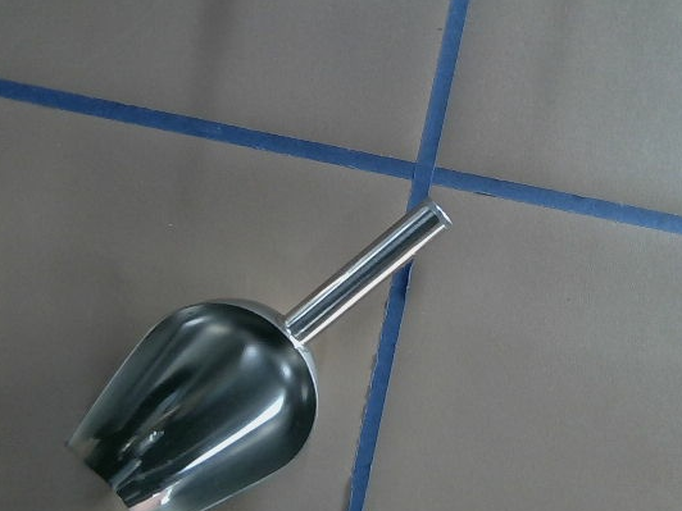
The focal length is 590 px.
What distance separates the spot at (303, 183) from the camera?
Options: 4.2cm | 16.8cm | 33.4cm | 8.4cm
33.4cm
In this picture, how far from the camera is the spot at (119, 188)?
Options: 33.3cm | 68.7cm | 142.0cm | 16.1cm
33.3cm
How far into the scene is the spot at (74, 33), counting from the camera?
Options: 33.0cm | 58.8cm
33.0cm
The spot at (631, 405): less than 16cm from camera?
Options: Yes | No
No
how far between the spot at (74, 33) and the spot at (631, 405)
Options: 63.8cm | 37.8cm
37.8cm
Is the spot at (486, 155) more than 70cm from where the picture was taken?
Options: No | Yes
No
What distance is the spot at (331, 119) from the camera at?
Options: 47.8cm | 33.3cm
33.3cm
